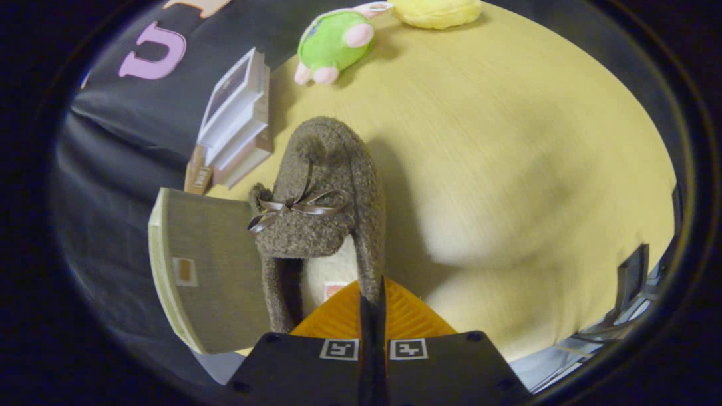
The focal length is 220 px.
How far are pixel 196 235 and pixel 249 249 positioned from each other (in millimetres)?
97

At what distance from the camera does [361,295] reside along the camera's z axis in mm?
123

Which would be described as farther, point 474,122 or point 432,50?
point 432,50

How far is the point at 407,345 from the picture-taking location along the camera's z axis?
66 mm

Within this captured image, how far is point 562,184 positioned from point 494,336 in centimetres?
19.9

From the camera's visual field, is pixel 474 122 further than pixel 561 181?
Yes

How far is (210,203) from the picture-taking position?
0.932 ft

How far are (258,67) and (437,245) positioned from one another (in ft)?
1.668

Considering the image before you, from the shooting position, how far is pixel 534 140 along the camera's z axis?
0.176m

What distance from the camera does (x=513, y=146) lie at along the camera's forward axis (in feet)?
0.615

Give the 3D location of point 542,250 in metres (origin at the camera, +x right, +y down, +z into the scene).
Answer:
(0.179, 0.057, 0.156)

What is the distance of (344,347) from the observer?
6.6 cm

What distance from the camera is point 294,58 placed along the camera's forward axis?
449 millimetres

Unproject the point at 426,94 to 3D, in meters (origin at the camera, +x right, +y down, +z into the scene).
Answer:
(0.084, -0.165, 0.247)

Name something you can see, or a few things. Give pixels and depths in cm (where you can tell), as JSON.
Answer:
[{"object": "yellow round cushion", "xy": [435, 4]}, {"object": "green plush toy", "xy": [335, 39], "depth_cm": 23.1}, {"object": "white stepped organiser", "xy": [235, 116], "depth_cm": 32.4}, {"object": "yellow-wood table", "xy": [512, 149], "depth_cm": 18.8}, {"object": "fuzzy brown slipper", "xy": [322, 182]}, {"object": "storage box", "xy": [212, 269], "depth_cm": 23.7}]

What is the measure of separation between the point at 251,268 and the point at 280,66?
58.9 centimetres

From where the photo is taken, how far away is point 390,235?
23.0 centimetres
